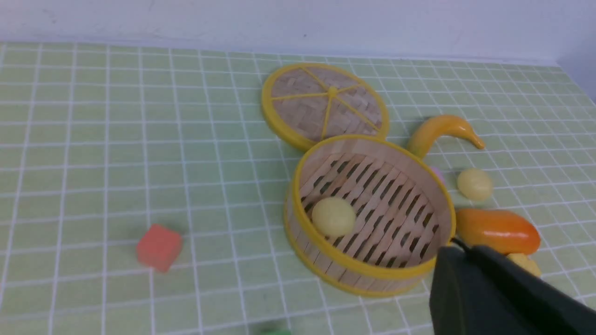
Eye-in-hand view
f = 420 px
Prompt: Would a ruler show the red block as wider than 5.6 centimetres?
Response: Nope

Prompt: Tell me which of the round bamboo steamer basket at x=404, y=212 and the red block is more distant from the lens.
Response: round bamboo steamer basket

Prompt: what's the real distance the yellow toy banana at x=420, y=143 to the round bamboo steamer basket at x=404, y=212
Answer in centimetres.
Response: 15.0

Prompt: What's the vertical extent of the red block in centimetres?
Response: 3.7

